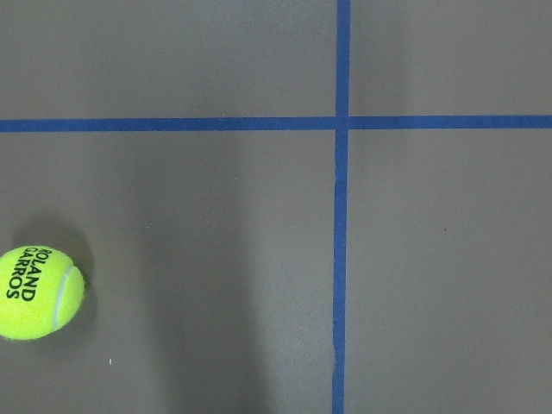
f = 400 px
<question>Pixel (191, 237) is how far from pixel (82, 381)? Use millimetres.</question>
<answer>About 160 millimetres apart.</answer>
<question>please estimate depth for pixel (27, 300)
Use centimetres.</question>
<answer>It's about 26.9 centimetres away.</answer>
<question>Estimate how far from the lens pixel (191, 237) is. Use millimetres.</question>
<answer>About 326 millimetres.</answer>
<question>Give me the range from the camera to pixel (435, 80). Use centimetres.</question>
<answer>Somewhere near 30.6 centimetres.</answer>
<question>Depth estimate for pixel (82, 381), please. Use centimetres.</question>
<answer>That's 34.1 centimetres.</answer>
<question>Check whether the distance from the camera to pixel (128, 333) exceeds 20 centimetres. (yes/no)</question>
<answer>yes</answer>
